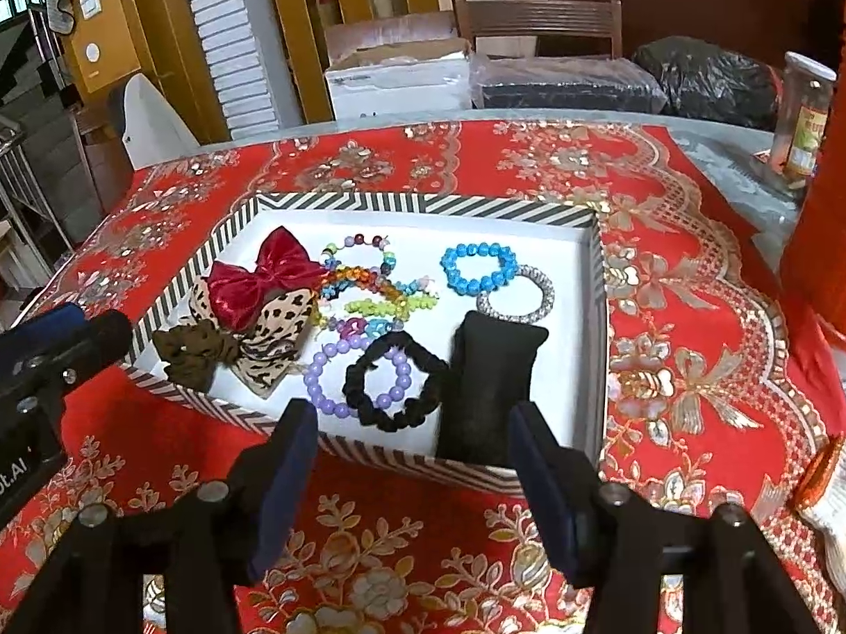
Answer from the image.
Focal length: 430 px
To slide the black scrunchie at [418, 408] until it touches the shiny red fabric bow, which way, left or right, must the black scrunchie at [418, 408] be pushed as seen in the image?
Left.

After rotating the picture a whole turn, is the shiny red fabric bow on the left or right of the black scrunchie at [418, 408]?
Left.

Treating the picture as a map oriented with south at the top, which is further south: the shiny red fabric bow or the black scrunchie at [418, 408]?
The shiny red fabric bow.

